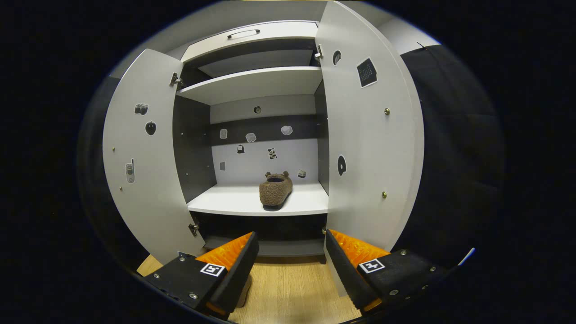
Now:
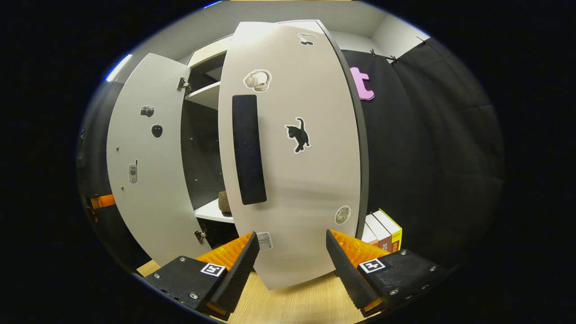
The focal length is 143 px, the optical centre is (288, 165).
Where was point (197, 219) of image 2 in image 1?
[190, 213]
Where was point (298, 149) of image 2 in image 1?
moved
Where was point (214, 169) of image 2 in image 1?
[203, 163]
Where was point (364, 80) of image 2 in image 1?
hidden
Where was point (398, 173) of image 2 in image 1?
hidden
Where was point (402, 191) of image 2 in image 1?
hidden
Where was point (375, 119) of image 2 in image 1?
hidden
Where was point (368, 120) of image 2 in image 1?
hidden
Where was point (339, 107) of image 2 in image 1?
moved
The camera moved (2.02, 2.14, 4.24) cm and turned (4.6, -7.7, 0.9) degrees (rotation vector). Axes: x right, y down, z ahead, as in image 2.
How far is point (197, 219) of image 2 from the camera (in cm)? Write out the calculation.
Match in image 1: (190, 213)
Lens distortion: too large to triangulate
Estimated depth ≈ 41.5 cm
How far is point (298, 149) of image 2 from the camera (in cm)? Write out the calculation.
Match in image 1: it moved, so can't triangulate
Estimated depth ≈ 24.7 cm
